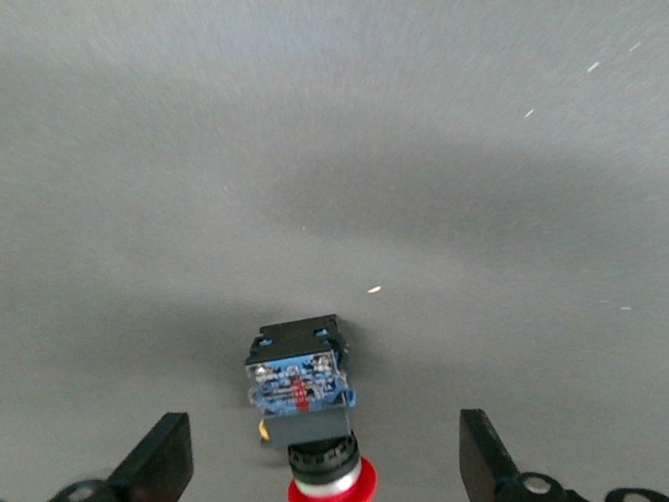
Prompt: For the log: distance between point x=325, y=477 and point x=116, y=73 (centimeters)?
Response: Somewhere around 16.8 cm.

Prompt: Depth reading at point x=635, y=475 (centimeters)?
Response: Its depth is about 22.0 cm.

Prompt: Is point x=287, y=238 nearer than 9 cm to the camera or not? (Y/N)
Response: N

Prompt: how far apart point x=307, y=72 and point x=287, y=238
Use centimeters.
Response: Around 6.1 cm, point to point.

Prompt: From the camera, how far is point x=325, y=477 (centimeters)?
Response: Roughly 18.7 cm from the viewpoint.

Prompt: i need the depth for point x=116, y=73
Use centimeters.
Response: Approximately 16.9 cm.

